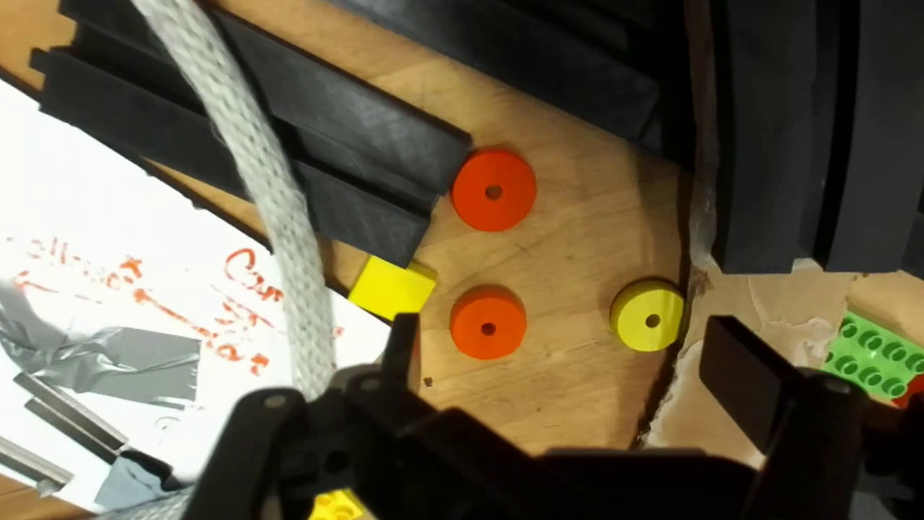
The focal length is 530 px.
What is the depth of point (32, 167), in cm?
21.7
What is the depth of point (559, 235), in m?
0.24
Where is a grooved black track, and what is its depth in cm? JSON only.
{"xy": [362, 115], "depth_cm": 20.5}
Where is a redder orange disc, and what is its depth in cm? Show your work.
Position in the image: (493, 169)
Edge pixels: (475, 228), (515, 152)
Size in the image = √((515 - 475)² + (228 - 152)²) = 86 px
Actual size ≈ 3.6 cm
Distance from the camera = focal length · actual size / size in the image = 530 · 3.6 / 86 = 22.2 cm
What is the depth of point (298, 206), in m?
0.21
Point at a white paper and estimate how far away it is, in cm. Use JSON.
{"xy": [50, 167], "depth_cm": 21.6}
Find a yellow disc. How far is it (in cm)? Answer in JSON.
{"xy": [638, 310], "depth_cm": 25.3}
